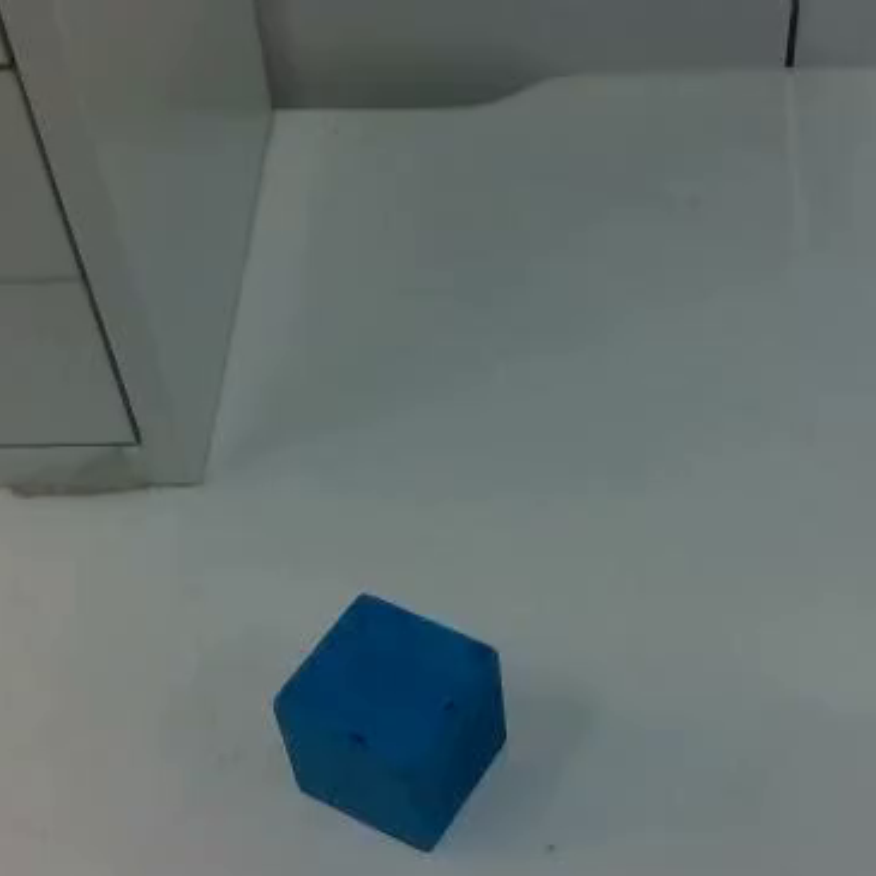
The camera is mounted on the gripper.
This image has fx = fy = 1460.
Input: I'm curious how wide the blue block seen at (387, 714) is. In metres, please. A rough figure will do.
Output: about 0.07 metres
